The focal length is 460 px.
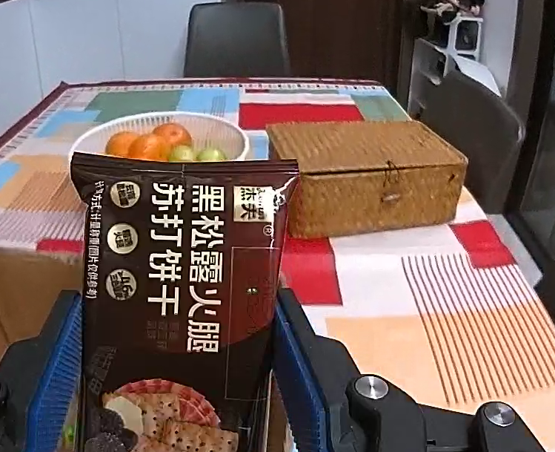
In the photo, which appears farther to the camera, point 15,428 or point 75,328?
point 75,328

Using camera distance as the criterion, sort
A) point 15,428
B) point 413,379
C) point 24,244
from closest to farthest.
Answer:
point 15,428
point 413,379
point 24,244

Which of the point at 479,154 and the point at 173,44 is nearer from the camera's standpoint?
the point at 479,154

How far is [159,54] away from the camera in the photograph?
1821mm

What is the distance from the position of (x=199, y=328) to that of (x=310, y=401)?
1.45 inches

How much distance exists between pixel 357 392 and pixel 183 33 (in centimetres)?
193.6

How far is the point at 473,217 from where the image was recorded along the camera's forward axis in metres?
0.620

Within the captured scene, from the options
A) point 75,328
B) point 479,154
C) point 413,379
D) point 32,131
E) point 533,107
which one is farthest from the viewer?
point 533,107

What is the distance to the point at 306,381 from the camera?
89mm

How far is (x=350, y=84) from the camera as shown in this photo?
43.83 inches

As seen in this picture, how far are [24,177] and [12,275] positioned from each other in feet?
1.451

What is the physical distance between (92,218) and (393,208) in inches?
19.71

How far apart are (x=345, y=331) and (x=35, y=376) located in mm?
394

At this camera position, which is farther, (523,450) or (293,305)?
(293,305)

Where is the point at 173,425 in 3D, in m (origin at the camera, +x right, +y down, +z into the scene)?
(-0.023, 0.050, 0.105)

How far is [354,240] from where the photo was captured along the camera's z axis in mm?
569

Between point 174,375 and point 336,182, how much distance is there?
443 millimetres

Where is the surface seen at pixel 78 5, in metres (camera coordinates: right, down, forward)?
(-0.829, -0.949, 1.663)

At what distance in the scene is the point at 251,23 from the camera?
61.94 inches

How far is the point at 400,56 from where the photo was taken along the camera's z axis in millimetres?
2205

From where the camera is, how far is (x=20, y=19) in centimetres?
156.1

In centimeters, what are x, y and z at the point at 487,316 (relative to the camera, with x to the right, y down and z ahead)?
(23.6, 10.2, 46.4)

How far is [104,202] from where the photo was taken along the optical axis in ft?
0.360
